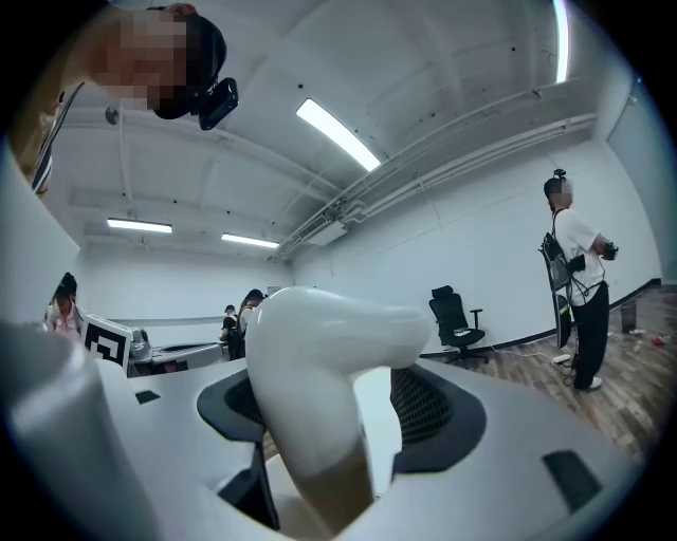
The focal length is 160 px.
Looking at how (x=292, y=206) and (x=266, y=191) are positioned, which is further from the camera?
(x=292, y=206)

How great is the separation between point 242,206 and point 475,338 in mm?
4359

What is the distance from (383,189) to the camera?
9.420 ft

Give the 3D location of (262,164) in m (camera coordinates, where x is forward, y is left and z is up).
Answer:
(1.982, 1.152, 1.651)

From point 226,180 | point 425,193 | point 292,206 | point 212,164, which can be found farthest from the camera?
point 292,206

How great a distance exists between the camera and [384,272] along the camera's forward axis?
306.2 cm

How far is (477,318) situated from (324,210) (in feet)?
10.573

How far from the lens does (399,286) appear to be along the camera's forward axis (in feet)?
9.336

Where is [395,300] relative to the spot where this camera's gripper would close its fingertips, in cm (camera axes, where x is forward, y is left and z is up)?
(277.1, -106.2, -46.3)

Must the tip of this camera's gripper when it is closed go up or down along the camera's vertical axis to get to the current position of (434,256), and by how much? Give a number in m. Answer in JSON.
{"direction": "up", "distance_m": 0.345}

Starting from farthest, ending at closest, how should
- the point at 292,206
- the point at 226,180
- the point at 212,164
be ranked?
the point at 292,206, the point at 226,180, the point at 212,164

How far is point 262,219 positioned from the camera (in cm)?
324.3

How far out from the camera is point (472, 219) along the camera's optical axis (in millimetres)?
2044

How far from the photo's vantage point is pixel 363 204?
2.869 meters

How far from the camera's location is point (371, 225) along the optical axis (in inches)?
130.19

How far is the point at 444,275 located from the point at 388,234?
1.318 m

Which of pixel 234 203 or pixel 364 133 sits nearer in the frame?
pixel 364 133

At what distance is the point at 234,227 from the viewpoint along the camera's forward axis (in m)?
3.130

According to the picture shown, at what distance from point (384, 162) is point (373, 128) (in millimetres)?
820

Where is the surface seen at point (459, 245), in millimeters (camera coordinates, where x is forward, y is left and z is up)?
(2184, -1944, 448)

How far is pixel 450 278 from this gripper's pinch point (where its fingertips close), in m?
2.819

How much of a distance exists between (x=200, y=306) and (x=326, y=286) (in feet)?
10.031

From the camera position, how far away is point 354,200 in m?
2.874

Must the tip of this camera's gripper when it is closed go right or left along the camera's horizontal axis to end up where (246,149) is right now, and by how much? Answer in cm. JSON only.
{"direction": "left", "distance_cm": 131.8}

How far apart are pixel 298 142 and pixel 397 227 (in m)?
2.275

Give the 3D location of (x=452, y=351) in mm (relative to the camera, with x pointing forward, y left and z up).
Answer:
(2107, -1839, -1272)
